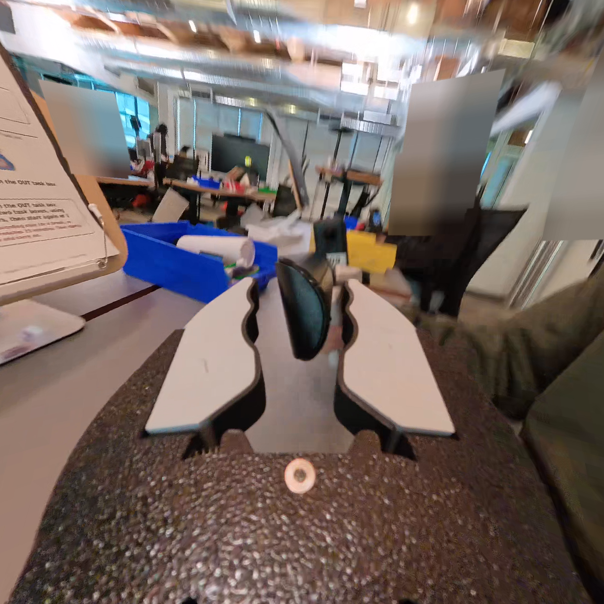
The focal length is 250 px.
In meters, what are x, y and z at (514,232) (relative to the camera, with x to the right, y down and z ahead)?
(2.821, -0.925, 3.364)

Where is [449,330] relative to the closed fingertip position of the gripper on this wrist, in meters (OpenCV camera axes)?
(0.220, 0.053, 0.234)

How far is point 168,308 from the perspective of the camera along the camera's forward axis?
1.502ft

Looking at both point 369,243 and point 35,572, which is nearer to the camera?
point 35,572

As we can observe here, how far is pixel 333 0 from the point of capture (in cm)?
268.3

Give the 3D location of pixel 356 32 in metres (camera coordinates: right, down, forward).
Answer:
(0.595, -2.925, 2.748)

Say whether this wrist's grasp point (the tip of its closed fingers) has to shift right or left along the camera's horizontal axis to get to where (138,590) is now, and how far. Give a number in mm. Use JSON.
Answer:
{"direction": "left", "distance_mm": 23}

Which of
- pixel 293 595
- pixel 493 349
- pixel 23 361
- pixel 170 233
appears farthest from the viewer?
pixel 170 233

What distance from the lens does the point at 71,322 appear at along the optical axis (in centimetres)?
36.8

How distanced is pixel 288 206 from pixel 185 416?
16.044ft

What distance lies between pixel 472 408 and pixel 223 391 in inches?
2.58

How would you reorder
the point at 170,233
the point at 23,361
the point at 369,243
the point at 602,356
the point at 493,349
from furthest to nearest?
the point at 369,243 > the point at 170,233 > the point at 493,349 > the point at 23,361 > the point at 602,356

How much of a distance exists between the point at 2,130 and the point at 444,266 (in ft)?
3.79

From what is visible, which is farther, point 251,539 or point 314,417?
point 314,417

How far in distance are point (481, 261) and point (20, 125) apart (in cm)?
130.0

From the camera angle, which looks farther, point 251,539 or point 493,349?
point 493,349

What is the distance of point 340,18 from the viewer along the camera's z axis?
2720 millimetres

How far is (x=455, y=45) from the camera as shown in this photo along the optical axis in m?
2.71

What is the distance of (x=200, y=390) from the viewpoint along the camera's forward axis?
2.73 inches

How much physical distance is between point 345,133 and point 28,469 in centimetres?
477.2

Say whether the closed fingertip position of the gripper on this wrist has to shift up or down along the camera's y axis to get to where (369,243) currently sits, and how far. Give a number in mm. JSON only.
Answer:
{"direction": "up", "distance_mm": 182}

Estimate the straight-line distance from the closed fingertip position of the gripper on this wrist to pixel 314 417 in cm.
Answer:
21.3

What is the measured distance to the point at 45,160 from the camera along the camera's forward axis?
0.31 metres

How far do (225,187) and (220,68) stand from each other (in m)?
3.19

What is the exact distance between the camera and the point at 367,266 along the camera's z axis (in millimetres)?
903

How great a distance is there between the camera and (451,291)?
44.64 inches

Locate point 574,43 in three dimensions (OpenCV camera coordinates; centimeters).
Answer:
(274.3, -260.4, 255.0)
